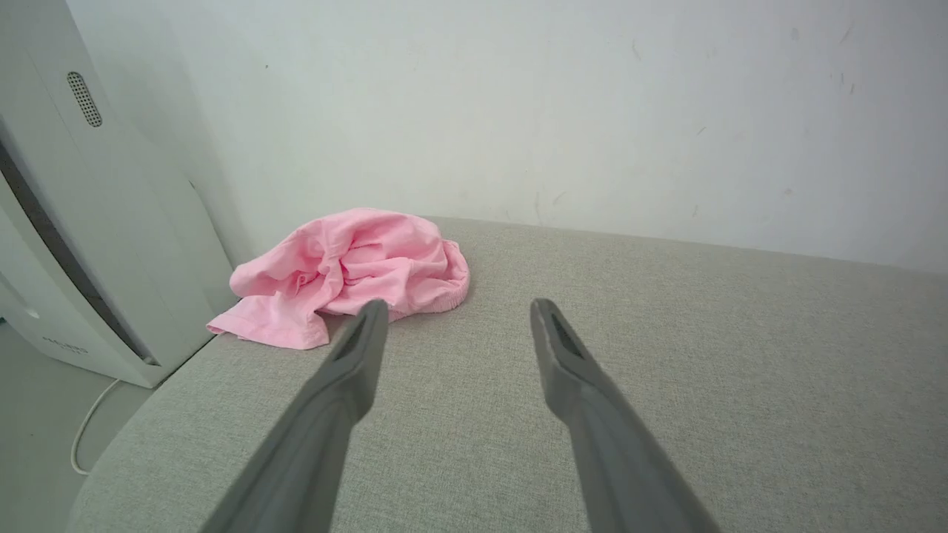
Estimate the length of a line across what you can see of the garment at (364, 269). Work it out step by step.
Physical size ≈ 23.7 cm
Endpoints: (232, 306), (456, 244)
Size in pixels = sqrt((456 - 232)^2 + (306 - 244)^2) = 232 px
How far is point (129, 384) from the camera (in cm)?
77.5
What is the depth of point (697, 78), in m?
0.504
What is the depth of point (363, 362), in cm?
7.7
